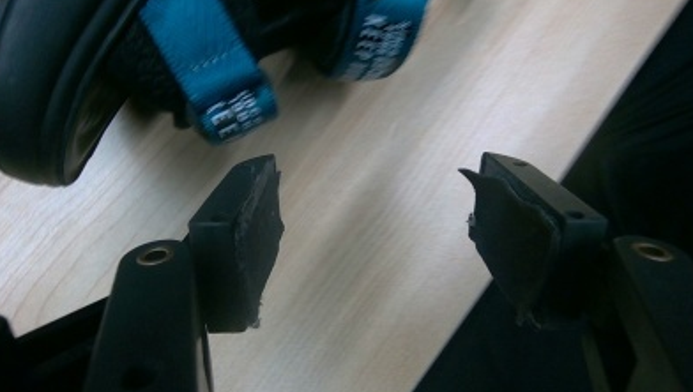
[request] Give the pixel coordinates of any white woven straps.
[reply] No white woven straps in view, so I can't say.
[request] Checking: how far is the blue straps near (x=209, y=78) from my camera right now? A rough figure will do.
[reply] It's roughly 95 millimetres from the lens.
